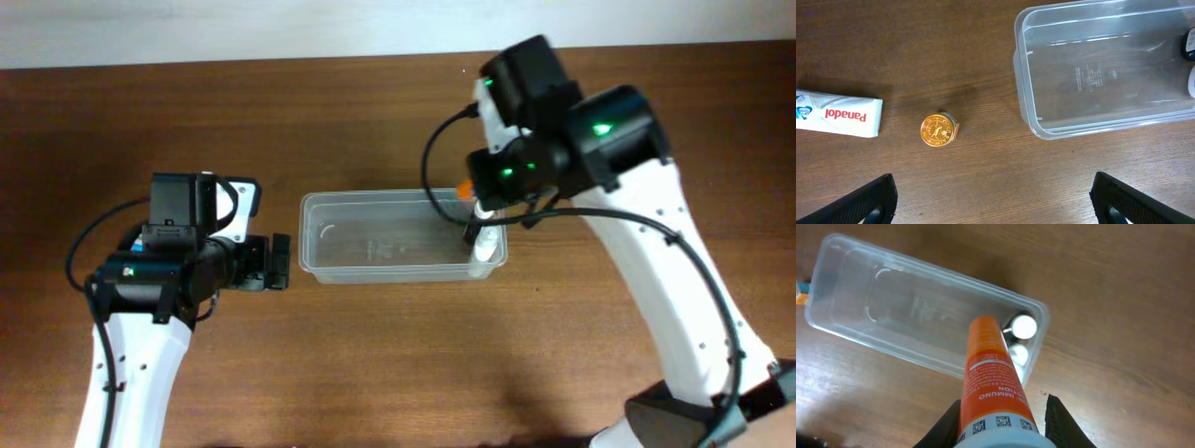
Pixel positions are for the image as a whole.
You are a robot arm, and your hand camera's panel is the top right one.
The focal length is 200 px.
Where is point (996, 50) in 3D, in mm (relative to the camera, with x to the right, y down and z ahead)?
(1, -92, 297)

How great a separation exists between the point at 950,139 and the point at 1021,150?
10.8cm

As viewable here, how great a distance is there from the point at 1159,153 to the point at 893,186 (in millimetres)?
365

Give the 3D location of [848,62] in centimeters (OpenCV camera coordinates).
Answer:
(-21.0, -7.2, 28.5)

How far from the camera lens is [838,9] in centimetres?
28.7

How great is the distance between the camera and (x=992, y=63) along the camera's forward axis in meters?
0.30

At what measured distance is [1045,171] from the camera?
29.5cm

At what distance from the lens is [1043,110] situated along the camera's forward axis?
0.30m

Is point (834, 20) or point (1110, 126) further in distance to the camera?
point (834, 20)

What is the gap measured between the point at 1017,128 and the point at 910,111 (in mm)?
154

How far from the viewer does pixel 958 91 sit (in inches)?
11.49

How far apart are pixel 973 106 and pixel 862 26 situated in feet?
0.65

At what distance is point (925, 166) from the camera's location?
0.940 ft

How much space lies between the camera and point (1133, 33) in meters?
0.30

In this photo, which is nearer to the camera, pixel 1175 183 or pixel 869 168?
pixel 869 168

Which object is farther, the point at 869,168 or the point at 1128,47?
the point at 1128,47

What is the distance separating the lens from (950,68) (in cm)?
29.2
